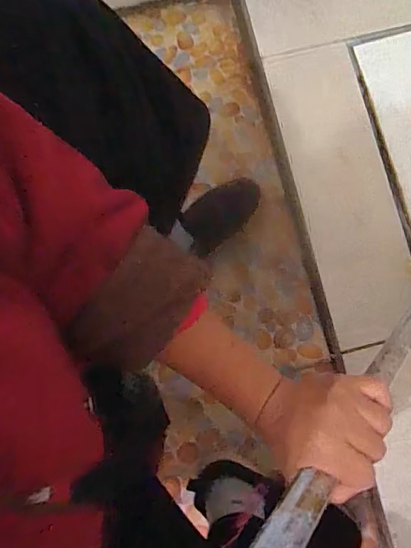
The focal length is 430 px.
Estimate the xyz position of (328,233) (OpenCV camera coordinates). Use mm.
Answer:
(170, -53, 542)

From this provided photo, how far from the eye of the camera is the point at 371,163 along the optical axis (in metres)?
0.53

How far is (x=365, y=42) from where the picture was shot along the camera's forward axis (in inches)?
22.14

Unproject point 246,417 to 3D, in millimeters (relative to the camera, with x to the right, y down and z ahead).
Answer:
(40, 117, 348)

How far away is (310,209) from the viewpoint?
55.4 cm

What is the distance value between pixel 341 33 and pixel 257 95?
26.1 centimetres

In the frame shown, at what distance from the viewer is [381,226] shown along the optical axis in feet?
1.70

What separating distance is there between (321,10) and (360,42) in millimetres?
75

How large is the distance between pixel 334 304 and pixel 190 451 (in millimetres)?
342

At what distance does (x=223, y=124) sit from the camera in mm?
819

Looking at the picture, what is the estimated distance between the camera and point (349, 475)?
0.30 m

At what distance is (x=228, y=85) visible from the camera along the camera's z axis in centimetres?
83.1

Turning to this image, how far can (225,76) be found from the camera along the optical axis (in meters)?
0.83

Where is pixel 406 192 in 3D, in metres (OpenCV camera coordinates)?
(0.271, -0.108, 0.518)

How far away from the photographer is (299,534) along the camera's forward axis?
0.28m
